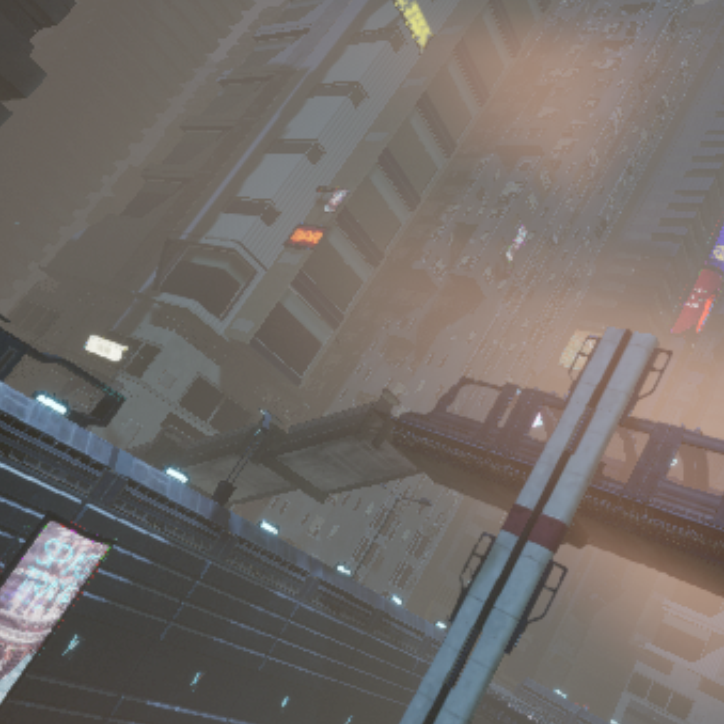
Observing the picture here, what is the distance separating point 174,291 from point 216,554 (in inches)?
1070

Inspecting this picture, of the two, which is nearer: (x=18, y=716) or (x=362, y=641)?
(x=18, y=716)

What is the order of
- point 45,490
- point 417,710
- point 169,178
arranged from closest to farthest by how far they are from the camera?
point 417,710 → point 45,490 → point 169,178

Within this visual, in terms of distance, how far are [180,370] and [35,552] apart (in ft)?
82.4

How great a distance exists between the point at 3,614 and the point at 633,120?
7465 cm

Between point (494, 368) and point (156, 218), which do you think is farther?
point (494, 368)

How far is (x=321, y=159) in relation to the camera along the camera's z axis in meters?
54.1

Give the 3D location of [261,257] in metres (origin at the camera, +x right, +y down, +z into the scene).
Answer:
(-6.71, -7.25, 51.99)

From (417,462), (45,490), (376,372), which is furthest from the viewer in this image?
(376,372)

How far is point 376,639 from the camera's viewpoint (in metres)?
37.8

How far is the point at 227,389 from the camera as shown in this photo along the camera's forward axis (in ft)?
170

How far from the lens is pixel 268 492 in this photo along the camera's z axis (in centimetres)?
4015

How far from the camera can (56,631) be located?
2596cm

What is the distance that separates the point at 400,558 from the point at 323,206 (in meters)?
30.3

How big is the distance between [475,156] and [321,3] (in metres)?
19.8

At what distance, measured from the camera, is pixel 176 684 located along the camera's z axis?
29676 millimetres

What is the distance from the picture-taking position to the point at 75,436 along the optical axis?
25882 millimetres

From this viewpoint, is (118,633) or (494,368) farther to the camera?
(494,368)

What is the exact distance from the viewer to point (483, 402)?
2545 inches

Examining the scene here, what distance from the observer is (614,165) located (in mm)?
73219

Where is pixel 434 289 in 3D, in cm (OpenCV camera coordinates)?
(761, -699, 6850)

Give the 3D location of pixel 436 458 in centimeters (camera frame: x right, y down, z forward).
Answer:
(334, 420, 2905)

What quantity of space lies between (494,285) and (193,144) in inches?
1165
